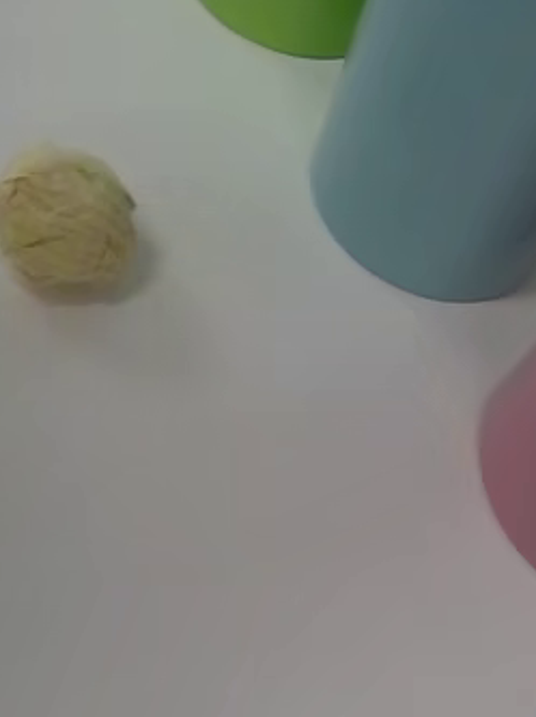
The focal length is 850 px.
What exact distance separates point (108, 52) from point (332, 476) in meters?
0.291

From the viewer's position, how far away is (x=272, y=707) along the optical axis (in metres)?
0.346

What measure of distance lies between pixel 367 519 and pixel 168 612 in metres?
0.106

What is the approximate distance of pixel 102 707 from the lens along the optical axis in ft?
1.084

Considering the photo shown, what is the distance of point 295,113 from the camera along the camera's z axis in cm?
53.0

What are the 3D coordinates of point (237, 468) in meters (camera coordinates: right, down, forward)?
(-0.014, 0.052, 0.400)

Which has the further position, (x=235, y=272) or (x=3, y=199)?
(x=235, y=272)

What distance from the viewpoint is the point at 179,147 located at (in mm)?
495

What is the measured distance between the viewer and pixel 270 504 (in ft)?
1.293

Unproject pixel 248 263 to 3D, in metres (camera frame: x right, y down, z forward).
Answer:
(-0.011, -0.050, 0.463)

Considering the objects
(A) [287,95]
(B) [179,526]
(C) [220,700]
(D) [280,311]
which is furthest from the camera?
(A) [287,95]

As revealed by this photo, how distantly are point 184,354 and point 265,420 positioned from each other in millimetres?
53

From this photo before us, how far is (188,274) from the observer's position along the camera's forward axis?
0.451 meters

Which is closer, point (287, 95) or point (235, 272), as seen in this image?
point (235, 272)

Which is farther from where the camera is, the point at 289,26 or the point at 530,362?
the point at 289,26

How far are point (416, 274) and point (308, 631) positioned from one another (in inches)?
7.96

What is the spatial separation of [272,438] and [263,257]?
108mm

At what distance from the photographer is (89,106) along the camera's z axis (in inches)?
19.47

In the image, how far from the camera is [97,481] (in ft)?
1.247

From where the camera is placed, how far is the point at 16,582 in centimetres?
34.8

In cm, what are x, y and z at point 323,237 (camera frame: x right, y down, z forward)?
(3.1, -6.6, 48.5)

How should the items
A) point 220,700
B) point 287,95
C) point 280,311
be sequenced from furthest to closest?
1. point 287,95
2. point 280,311
3. point 220,700

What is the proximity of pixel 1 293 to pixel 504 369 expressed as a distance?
0.267 metres
